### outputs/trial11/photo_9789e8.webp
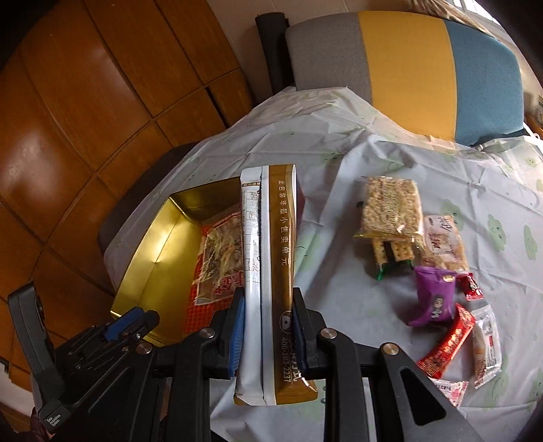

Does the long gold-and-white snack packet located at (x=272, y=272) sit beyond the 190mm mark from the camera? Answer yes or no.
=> no
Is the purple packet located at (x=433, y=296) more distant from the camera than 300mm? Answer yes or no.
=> no
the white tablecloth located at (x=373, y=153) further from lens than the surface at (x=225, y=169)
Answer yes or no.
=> no
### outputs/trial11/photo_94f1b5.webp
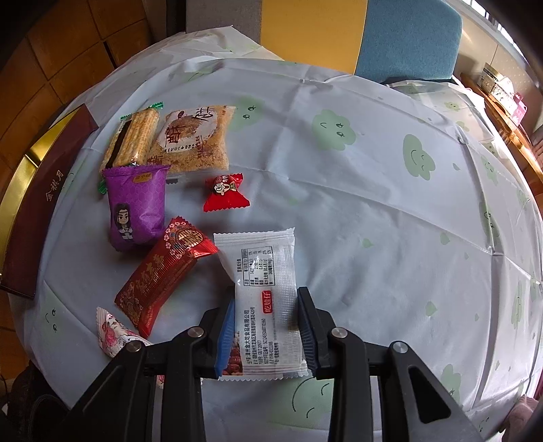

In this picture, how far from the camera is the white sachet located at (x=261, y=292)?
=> approx. 111mm
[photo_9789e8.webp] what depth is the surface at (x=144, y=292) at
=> approx. 329mm
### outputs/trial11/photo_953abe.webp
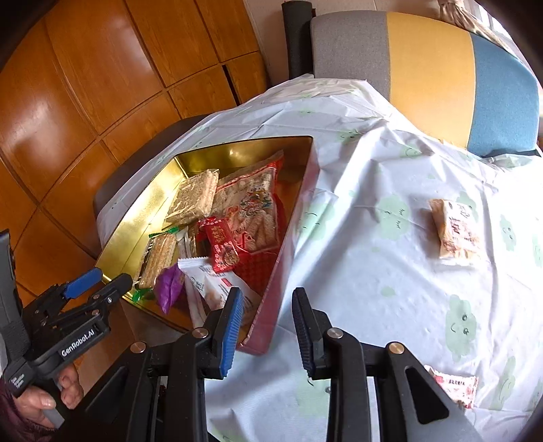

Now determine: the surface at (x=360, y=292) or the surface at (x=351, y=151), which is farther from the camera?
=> the surface at (x=351, y=151)
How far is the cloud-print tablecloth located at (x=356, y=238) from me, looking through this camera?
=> approx. 211mm
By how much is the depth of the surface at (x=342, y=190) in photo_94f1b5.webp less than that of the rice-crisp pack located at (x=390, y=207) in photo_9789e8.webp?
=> 60mm
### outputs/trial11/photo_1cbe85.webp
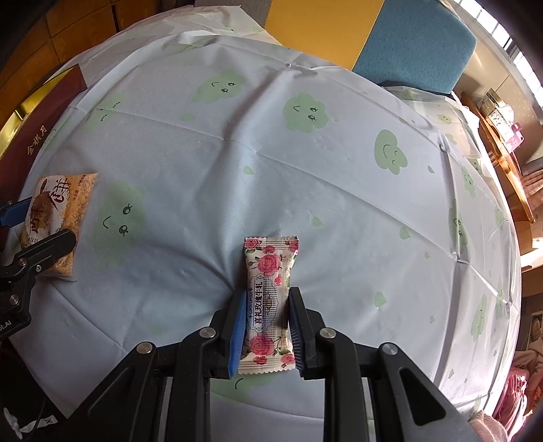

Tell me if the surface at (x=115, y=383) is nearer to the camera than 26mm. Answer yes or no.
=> no
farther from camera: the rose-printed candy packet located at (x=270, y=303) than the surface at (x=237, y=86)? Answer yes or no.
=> no
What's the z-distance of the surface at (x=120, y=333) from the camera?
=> approx. 99mm
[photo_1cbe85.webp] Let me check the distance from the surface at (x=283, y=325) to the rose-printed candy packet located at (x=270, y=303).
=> approx. 14mm
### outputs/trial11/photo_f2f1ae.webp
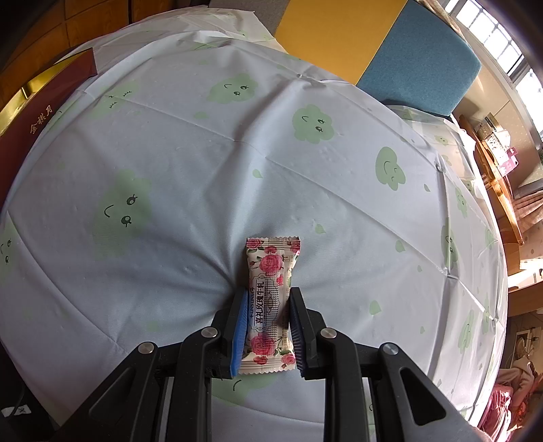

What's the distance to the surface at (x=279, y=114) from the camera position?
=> approx. 179mm
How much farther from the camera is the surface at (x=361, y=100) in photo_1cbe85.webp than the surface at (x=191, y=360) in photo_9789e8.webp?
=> 140mm
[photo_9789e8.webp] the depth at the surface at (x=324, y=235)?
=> approx. 270mm
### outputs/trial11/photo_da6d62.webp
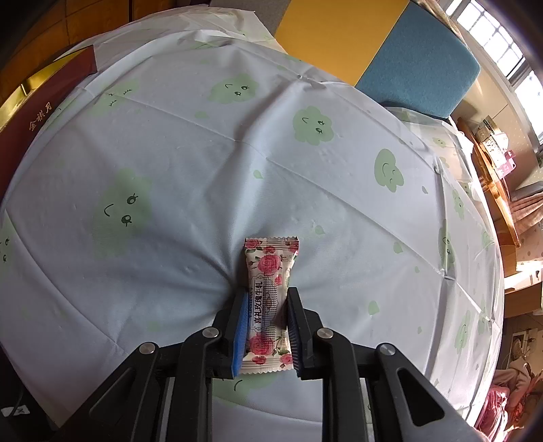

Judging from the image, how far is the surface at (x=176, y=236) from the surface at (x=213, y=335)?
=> approx. 70mm
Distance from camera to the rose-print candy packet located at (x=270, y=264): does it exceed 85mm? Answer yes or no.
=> yes
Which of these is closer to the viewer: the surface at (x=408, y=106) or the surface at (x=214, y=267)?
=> the surface at (x=214, y=267)
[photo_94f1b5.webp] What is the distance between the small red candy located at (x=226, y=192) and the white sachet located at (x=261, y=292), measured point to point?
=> approx. 66mm
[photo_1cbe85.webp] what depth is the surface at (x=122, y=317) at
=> approx. 102mm
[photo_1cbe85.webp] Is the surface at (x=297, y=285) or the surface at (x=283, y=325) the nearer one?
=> the surface at (x=283, y=325)
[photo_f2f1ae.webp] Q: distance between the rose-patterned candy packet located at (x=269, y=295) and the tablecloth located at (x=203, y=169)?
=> approx. 98mm
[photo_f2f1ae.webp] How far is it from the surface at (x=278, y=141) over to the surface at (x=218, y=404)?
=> approx. 199mm
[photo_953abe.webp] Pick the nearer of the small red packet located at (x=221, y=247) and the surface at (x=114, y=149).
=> the small red packet located at (x=221, y=247)
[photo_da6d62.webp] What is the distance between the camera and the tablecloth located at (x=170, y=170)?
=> approx. 133mm
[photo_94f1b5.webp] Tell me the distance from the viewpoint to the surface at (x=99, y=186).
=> approx. 148mm
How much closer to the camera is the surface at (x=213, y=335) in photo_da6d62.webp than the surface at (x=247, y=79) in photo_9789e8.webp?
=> 1078mm
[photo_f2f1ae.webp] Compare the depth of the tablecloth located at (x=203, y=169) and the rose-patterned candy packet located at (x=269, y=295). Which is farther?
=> the tablecloth
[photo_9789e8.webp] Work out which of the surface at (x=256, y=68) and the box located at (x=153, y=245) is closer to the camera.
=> the box located at (x=153, y=245)
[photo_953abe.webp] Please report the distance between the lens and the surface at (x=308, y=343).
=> approx. 73mm
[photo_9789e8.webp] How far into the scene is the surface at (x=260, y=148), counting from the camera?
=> approx. 473mm
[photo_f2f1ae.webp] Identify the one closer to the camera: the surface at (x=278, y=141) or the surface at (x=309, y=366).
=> the surface at (x=309, y=366)
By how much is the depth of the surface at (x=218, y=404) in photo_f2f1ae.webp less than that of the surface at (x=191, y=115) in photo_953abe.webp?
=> 810mm
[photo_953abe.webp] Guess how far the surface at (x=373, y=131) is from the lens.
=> approx. 298mm
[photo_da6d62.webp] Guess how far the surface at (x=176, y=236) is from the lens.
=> approx. 121mm
